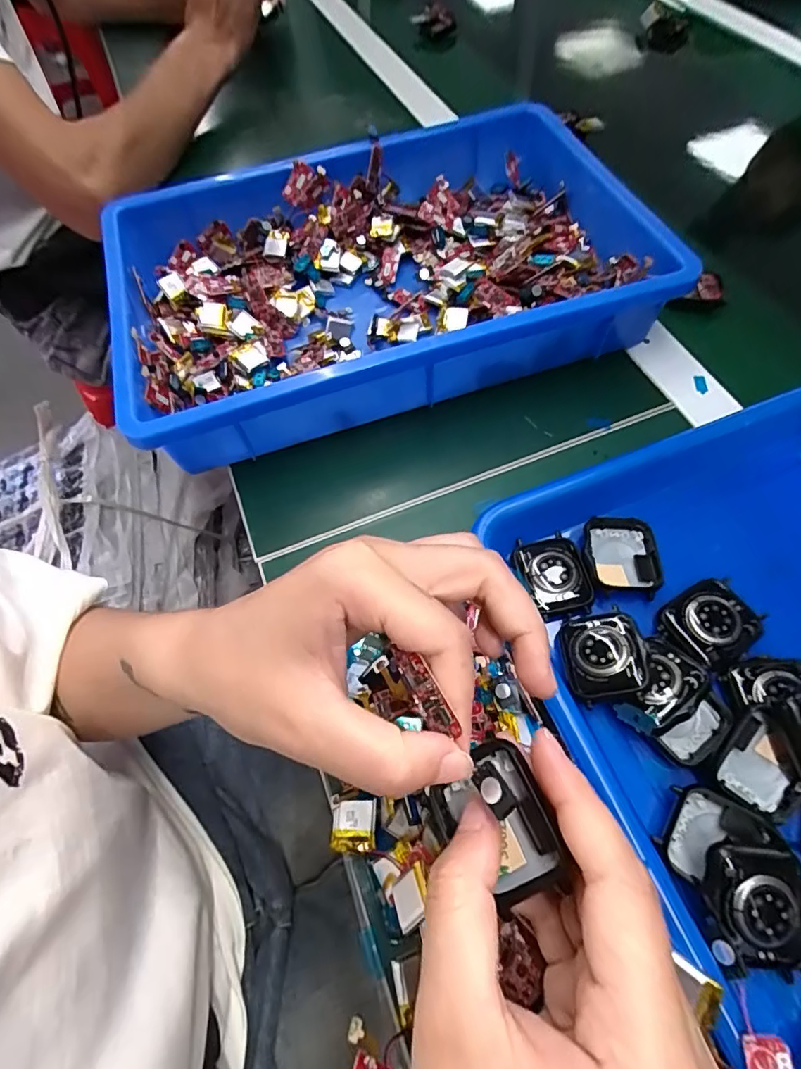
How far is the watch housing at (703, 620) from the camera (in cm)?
24.9
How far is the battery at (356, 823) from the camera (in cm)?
22.4
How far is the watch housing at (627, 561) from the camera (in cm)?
27.0
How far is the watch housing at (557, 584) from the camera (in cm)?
26.5
